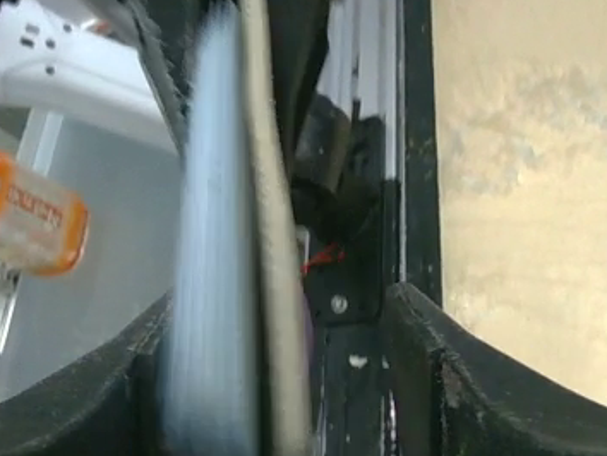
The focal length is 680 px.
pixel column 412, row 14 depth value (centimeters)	68.1
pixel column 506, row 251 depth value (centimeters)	51.8
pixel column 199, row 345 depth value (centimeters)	10.8
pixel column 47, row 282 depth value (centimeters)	80.6
